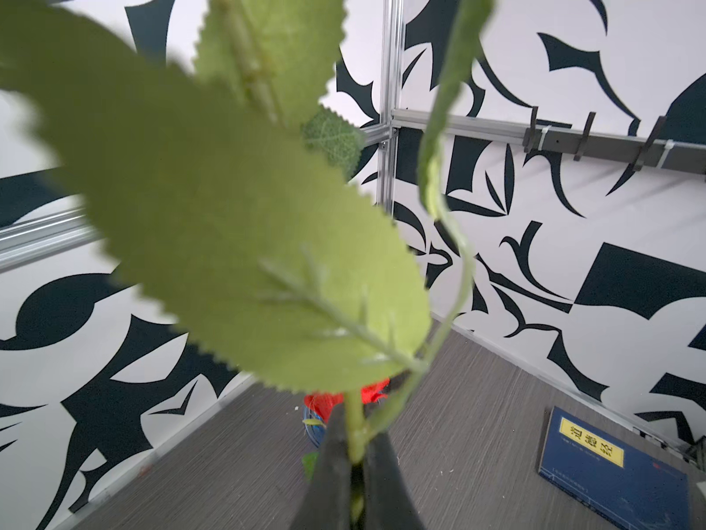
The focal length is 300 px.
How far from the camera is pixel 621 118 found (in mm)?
450

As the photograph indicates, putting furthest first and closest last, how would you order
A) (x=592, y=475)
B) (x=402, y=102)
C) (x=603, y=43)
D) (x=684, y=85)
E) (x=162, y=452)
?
(x=402, y=102) > (x=162, y=452) > (x=592, y=475) > (x=603, y=43) > (x=684, y=85)

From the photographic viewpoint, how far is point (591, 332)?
0.605 metres

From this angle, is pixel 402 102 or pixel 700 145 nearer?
pixel 700 145

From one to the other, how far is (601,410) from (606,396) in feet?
0.092

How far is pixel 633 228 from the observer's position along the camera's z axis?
0.493 m

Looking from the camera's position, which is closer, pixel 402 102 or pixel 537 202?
pixel 537 202

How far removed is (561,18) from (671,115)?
0.209m

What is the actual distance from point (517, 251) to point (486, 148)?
217mm

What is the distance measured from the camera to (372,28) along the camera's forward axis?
23.16 inches

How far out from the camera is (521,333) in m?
0.710

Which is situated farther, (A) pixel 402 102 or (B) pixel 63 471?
(A) pixel 402 102

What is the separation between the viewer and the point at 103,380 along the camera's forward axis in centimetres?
45.7

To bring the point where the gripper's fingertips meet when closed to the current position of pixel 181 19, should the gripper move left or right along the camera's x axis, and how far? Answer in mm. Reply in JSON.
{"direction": "left", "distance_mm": 213}

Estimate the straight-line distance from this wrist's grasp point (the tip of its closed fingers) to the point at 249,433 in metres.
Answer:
0.562

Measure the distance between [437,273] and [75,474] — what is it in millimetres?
794

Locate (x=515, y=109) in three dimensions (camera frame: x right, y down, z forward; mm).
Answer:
(300, -269, 538)

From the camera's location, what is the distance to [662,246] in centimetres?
47.8

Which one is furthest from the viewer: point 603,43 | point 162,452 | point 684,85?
point 162,452

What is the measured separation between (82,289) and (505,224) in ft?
2.416

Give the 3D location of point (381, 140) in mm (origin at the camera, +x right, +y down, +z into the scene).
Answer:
(69, -276, 691)

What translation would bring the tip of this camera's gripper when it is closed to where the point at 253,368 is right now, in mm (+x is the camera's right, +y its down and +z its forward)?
(-19, -28, -36)

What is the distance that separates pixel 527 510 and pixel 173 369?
622mm

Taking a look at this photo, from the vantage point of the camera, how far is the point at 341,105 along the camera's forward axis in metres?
0.607

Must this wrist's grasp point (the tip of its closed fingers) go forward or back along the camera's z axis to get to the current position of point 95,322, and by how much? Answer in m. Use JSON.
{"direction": "forward", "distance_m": 0.324}

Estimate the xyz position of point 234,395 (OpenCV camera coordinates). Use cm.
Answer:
(-24.6, 25.3, 62.6)

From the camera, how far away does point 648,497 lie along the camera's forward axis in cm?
47.0
